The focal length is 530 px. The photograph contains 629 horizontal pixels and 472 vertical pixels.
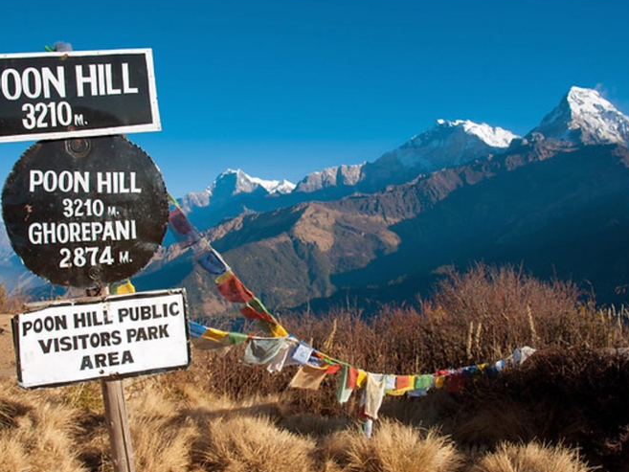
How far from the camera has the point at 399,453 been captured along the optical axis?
4454 millimetres

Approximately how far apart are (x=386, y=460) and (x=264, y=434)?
1088 mm

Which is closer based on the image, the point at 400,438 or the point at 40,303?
the point at 40,303

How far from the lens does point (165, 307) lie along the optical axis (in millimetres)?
3019

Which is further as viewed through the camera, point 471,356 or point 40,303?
point 471,356

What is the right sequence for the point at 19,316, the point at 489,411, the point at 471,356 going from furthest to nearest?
the point at 471,356 → the point at 489,411 → the point at 19,316

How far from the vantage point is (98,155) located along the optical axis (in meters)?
2.91

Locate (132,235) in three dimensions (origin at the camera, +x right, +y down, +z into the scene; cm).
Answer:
(-103, -1, 299)

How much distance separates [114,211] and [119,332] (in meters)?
0.67

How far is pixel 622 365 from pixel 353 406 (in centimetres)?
305

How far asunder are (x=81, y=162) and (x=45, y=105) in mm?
350

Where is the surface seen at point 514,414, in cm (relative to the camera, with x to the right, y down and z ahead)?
(209, 186, 561)

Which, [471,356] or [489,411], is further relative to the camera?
[471,356]

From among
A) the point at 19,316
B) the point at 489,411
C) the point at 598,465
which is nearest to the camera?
the point at 19,316

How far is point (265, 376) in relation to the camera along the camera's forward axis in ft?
25.8

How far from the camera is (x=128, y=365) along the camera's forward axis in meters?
2.93

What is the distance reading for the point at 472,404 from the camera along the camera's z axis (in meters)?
6.31

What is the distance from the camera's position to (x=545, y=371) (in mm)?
5784

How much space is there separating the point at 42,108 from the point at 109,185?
0.53 meters

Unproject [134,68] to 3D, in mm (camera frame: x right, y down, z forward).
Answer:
(-1016, -946, 2989)

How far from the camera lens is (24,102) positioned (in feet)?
9.25

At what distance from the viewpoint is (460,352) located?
8035 millimetres

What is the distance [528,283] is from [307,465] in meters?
8.80
